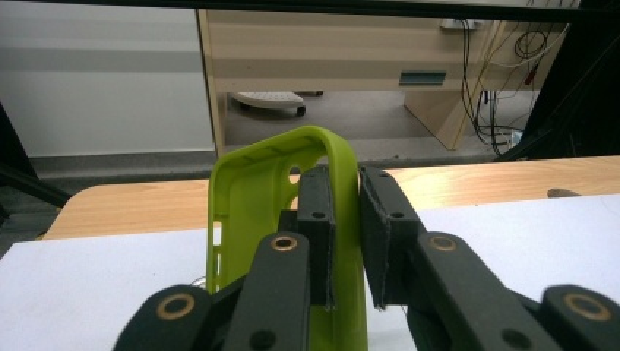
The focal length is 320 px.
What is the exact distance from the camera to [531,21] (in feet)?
3.214

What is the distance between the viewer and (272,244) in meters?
0.072

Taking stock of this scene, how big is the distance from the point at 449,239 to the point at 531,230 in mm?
285

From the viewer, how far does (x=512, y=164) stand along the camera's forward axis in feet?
1.408

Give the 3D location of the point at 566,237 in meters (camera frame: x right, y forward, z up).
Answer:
(0.237, 0.289, -0.059)

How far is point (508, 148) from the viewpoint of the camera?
1663 millimetres

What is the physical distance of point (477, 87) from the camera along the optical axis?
4.808 ft

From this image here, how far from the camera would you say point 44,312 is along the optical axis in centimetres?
20.4

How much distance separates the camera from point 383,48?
4.213 ft

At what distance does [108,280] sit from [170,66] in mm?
1100

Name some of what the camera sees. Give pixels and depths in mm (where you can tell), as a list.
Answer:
- wooden desk (329,66): 1298 mm
- lime-green phone case (256,205)

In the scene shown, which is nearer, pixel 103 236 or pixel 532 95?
pixel 103 236

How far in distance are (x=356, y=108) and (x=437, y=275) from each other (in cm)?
200.6

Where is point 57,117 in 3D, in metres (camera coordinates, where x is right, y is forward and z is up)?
(-0.953, 1.187, 0.214)

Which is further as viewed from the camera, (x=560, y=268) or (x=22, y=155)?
(x=22, y=155)

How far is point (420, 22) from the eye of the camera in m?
1.236

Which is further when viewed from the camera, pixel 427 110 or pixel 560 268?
pixel 427 110

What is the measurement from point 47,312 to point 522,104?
1.941m
